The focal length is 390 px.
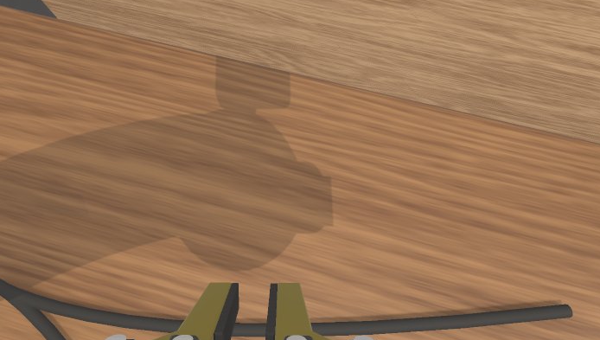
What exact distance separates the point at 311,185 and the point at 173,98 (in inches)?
3.76

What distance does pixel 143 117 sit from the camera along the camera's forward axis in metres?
0.22

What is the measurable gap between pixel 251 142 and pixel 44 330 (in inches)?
5.45

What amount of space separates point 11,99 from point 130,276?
0.13 metres

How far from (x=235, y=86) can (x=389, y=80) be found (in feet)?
1.14

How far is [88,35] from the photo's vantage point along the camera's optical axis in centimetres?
23.4

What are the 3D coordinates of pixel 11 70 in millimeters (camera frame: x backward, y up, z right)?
(-227, 60, -173)

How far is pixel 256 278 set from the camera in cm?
19.6

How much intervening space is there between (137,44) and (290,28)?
10.80 inches

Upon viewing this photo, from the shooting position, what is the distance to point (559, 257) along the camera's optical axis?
20.3cm

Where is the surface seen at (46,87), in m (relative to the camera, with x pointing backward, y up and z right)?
(-0.224, 0.049, -0.150)

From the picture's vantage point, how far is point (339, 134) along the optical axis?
0.720 ft

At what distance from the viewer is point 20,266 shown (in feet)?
0.64

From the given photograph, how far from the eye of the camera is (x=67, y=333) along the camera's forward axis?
0.19 meters

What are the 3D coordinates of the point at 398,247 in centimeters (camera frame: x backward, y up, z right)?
(-20.2, -4.0, 5.1)

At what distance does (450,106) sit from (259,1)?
29.8cm

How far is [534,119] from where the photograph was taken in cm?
53.4

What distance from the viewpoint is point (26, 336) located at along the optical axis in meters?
0.18
